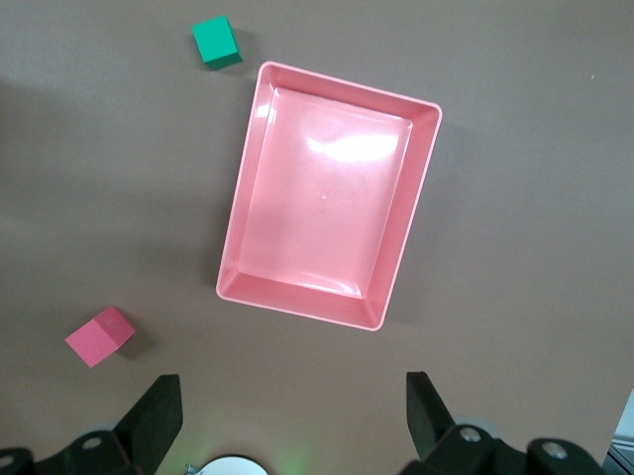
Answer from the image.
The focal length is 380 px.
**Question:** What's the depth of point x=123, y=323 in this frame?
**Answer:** approx. 0.634 m

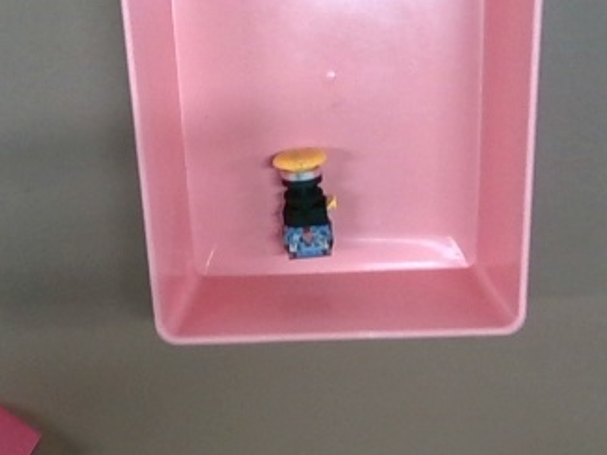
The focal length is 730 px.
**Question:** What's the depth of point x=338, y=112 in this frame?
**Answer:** approx. 0.532 m

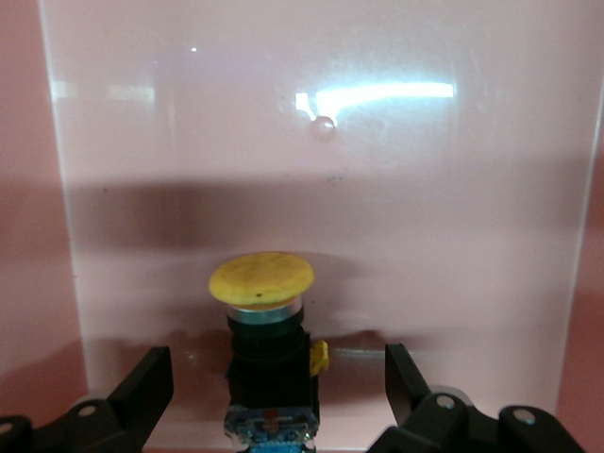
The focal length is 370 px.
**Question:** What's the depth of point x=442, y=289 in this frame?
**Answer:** approx. 0.157 m

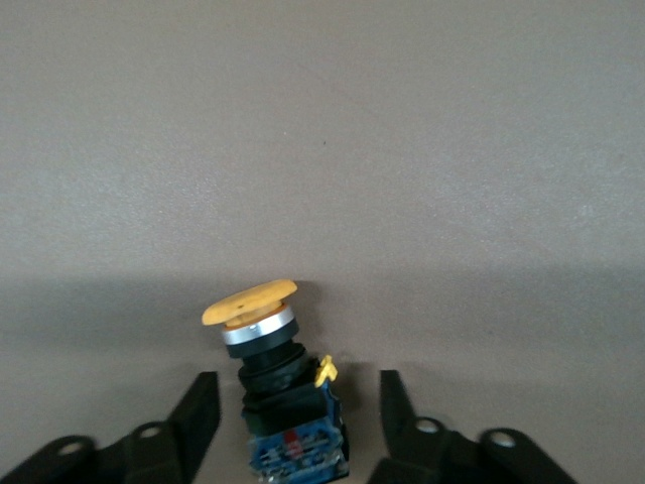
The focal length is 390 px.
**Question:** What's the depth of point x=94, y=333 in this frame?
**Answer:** approx. 0.170 m

